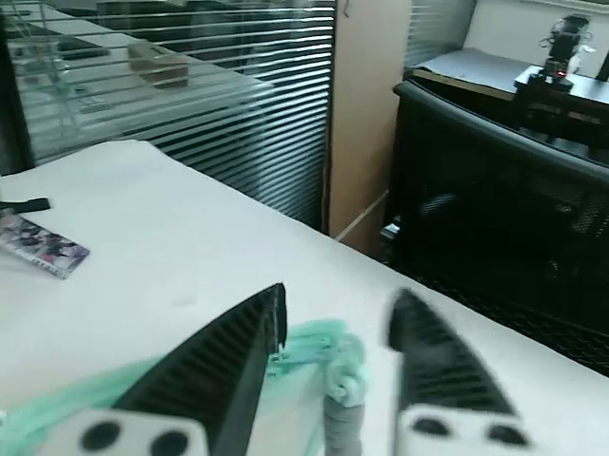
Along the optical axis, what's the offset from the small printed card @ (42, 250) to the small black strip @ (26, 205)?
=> 8.0 centimetres.
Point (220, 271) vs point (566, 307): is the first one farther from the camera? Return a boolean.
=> False
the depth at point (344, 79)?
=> 104.5 centimetres.
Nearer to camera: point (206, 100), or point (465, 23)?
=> Point (206, 100).
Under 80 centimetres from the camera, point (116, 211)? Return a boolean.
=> True
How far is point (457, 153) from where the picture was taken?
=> 50.4 centimetres.
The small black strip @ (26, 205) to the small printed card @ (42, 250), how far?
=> 11.9 centimetres.
